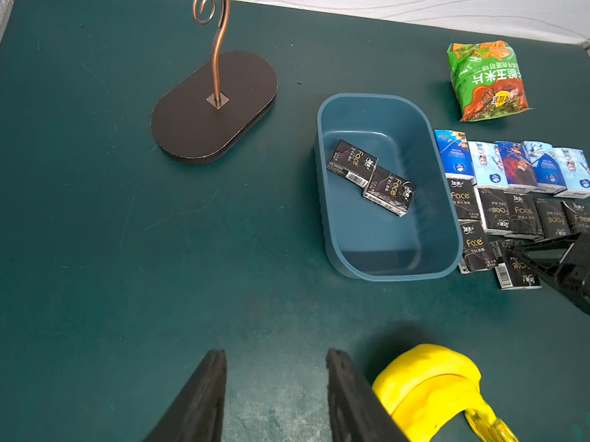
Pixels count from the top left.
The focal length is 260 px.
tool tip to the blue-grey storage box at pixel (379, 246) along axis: 24 cm.
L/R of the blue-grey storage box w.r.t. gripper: Right.
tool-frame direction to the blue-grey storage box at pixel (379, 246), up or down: Down.
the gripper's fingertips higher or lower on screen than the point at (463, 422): Higher.
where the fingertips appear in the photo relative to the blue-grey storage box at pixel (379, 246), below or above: Below.
